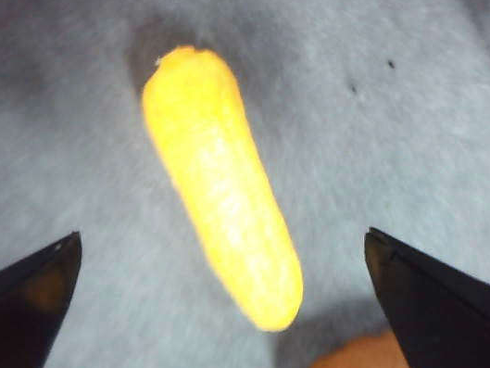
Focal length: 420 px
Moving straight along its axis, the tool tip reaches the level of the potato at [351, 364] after 2.3 inches.
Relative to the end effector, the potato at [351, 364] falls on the right.
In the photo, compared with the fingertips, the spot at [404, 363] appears lower.
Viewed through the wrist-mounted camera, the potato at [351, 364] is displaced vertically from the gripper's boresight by 4.4 inches down.
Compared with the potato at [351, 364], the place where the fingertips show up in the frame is higher.
